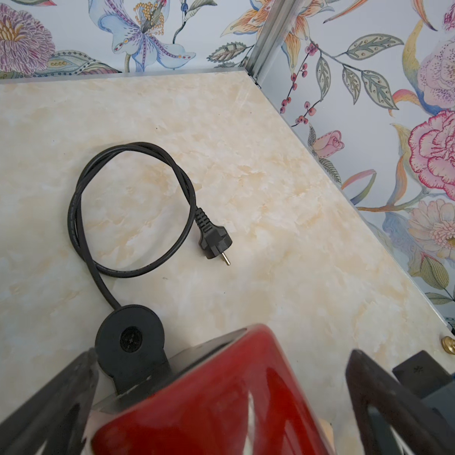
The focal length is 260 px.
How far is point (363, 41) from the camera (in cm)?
45.6
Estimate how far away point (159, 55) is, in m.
0.460
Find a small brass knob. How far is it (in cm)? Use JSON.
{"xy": [451, 344], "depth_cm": 39.8}
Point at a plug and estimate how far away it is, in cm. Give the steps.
Location: (214, 245)
Opposite edges: (196, 210), (229, 265)
Apparent size = √((229 − 196)² + (265 − 210)²) = 64 px
Physical size ≈ 7.7 cm
Depth = focal length × physical size / apparent size = 260 × 7.7 / 64 = 31.3 cm
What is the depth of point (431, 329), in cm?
41.2
